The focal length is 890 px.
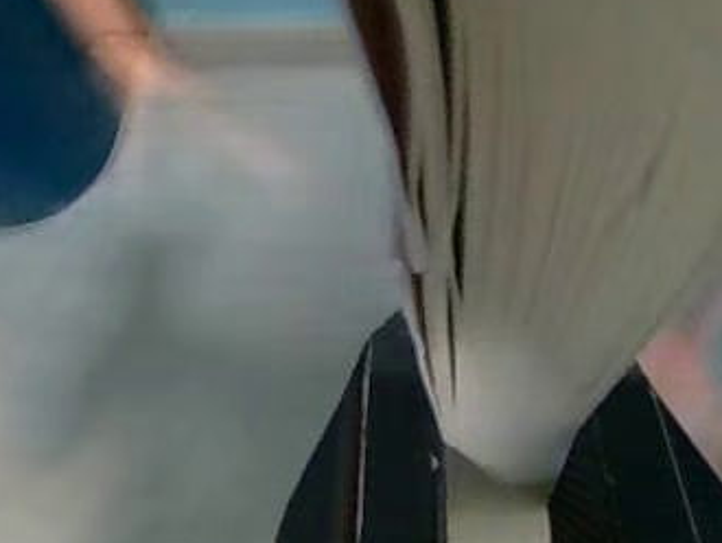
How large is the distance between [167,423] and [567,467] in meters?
0.761

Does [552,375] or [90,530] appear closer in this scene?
[552,375]

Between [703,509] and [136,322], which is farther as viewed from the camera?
[136,322]

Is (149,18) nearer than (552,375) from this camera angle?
No

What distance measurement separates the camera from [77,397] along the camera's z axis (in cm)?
83.2

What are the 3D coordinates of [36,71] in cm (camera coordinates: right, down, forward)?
(-29.8, -18.5, 81.6)

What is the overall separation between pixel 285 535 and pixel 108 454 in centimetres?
78.1

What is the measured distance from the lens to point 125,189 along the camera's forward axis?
90.0cm

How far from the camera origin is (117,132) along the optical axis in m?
0.938

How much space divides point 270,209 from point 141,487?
0.904 ft

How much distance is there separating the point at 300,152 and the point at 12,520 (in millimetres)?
421

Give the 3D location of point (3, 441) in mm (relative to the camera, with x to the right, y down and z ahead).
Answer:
(-324, 153, 831)

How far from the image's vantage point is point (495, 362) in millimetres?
70

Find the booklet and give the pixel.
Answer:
[587, 22]

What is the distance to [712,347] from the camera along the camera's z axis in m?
0.235

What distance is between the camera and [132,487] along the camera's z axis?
79.6 cm

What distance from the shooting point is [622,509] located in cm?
7.1

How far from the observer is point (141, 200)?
0.891 m
